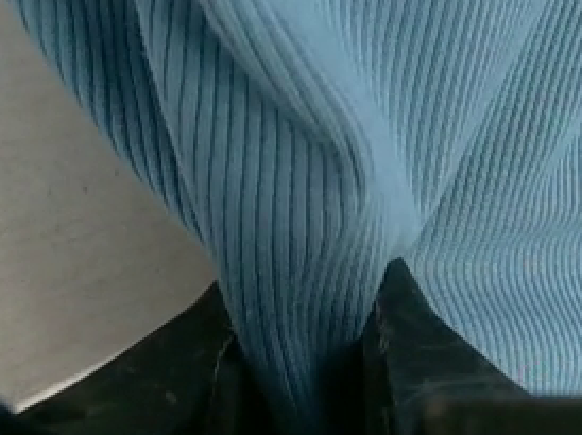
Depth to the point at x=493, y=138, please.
approx. 0.141 metres
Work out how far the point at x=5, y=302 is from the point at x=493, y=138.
approx. 0.082 metres
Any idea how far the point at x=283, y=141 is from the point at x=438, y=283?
approx. 0.063 metres
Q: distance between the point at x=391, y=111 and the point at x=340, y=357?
approx. 0.036 metres
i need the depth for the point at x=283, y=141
approx. 0.103 metres
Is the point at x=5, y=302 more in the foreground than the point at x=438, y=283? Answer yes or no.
yes
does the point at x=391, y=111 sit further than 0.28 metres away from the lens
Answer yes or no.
no
